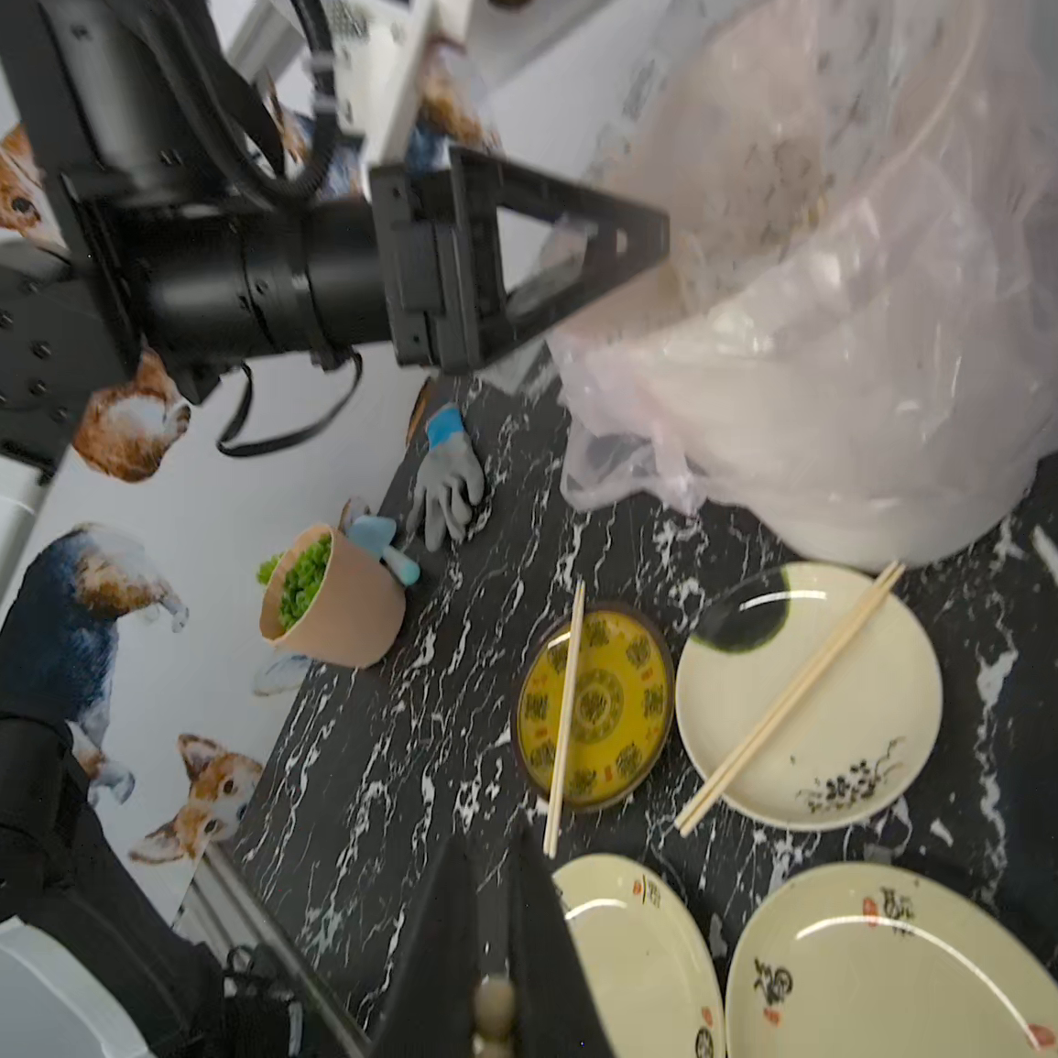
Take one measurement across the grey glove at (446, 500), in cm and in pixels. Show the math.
Real span ≈ 16.6 cm
Opposite edges: (436, 550), (462, 426)
Span in the image = √((462 - 436)² + (550 - 426)²) = 127 px
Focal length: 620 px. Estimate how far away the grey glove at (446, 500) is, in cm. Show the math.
Depth = focal length × real span / span in the image = 620 × 16.6 / 127 = 81.0 cm
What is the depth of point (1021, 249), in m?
0.21
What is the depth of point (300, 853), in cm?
66.8
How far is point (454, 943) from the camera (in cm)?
7.3
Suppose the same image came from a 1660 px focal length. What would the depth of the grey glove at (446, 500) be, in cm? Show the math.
Depth = focal length × real span / span in the image = 1660 × 16.6 / 127 = 217.0 cm
